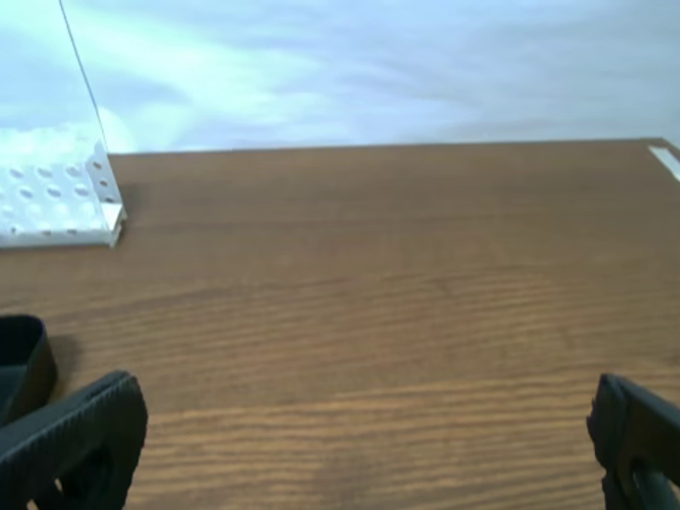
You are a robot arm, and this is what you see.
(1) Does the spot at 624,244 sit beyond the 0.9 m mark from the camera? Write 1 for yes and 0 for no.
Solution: 0
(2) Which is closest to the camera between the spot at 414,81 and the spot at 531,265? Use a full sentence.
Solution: From the camera's viewpoint, the closer of the spot at 414,81 and the spot at 531,265 is the spot at 531,265.
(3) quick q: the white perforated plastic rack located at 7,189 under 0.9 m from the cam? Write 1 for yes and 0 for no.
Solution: 1
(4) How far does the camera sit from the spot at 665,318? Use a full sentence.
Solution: The spot at 665,318 has a depth from the camera of 0.379 m.
